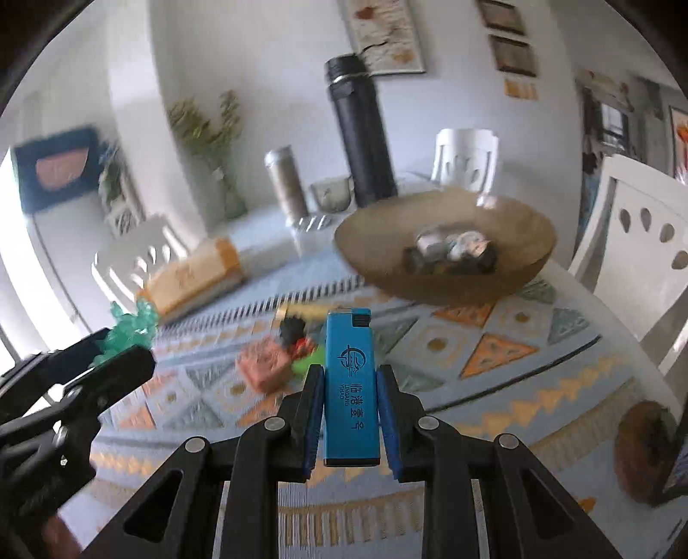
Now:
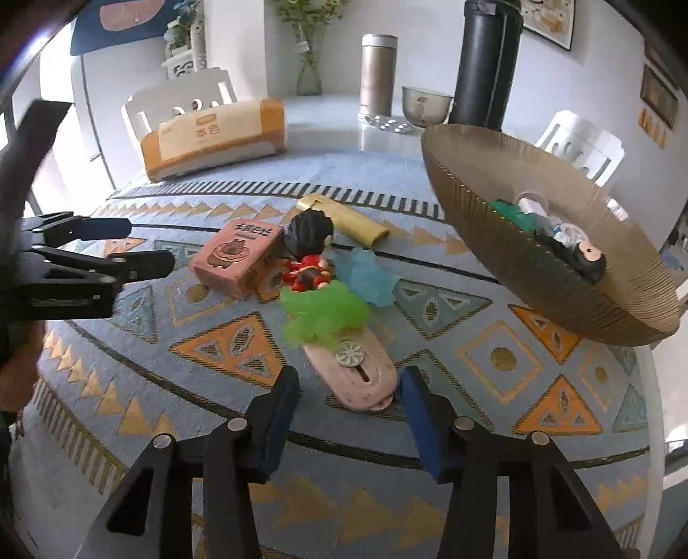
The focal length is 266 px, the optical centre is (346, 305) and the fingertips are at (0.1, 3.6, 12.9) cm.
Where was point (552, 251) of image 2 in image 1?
[445, 271]
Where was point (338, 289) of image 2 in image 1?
[323, 350]
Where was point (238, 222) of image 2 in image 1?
[247, 338]
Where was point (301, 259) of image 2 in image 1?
[295, 344]
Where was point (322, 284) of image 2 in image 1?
[312, 352]
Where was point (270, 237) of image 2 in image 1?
[272, 341]
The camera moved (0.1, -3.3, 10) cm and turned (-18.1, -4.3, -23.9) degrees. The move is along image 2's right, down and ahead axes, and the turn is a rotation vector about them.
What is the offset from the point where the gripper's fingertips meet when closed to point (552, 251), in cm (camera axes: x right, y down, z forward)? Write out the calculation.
Same point in image 1: (445, 271)
Lens distortion: too large to triangulate
Depth: about 17.0 cm
Right of the camera: about 17.3 cm
Down from the camera: about -4.5 cm
Offset = (right, down, depth) - fingertips = (17.3, -4.5, 17.0) - (0.1, 3.6, 12.9) = (17.2, -8.1, 4.1) cm
Would closing now pinch that exact spot? no
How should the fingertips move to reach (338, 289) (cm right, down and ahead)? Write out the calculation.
Same point in image 1: (323, 350)
Lens distortion: small
With the camera's turn undone = (323, 350) rotated by (18.1, 4.3, 23.9) degrees = (344, 259)
Disparity in y = 259 - 289 = -30 px
Pixels from centre = 259 - 305 = -46 px
Depth = (focal length * move down - pixels from centre * move ahead) / disparity = (266 * (-3.3) - (-46) * 10) / (-30) = (-877.8 - (-460)) / (-30) = -417.8 / (-30) = 13.9 cm
Right of the camera = (x - centre x) * depth / focal length = (338 - 346) * 13.9 / 266 = -0.4 cm
Down from the camera = (y - centre y) * depth / focal length = (289 - 305) * 13.9 / 266 = -0.8 cm
Offset = (right, down, depth) - fingertips = (-0.4, -0.8, 13.9) - (0.1, 3.6, 12.9) = (-0.5, -4.4, 1.0) cm
Would closing now pinch that exact spot? no
